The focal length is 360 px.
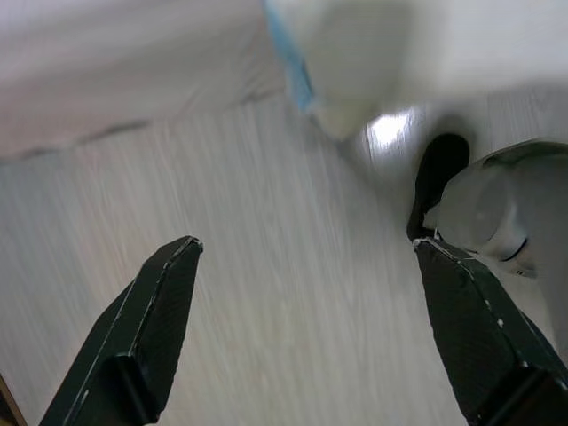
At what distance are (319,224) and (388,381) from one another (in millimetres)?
342

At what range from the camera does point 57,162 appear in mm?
712

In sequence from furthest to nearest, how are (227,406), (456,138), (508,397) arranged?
(227,406)
(456,138)
(508,397)

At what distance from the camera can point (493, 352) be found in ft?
0.234

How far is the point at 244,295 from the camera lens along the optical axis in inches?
27.74

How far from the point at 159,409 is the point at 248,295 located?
2.098 ft

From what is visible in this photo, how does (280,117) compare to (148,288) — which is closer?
(148,288)

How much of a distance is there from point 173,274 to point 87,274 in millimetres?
761

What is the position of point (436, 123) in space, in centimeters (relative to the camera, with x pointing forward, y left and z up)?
(56.6, -23.4, 13.6)

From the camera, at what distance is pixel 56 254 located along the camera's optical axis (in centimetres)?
74.7

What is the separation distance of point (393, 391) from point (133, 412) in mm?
748

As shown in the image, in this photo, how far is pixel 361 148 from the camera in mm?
593

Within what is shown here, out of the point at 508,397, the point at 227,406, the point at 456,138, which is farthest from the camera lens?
the point at 227,406

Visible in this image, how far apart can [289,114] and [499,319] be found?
1.841 feet

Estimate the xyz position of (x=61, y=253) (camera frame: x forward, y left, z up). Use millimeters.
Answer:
(745, 463, -87)

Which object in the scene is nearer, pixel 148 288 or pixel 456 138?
pixel 148 288

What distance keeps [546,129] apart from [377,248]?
0.312 metres

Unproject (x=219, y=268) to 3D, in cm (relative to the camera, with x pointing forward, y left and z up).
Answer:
(69.8, 12.8, -11.0)

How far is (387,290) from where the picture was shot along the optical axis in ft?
2.159

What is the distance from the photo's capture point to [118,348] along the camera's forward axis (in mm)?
65

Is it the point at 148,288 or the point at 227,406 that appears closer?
the point at 148,288

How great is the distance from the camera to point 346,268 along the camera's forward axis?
0.659 m

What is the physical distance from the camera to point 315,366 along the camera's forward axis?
72.1cm
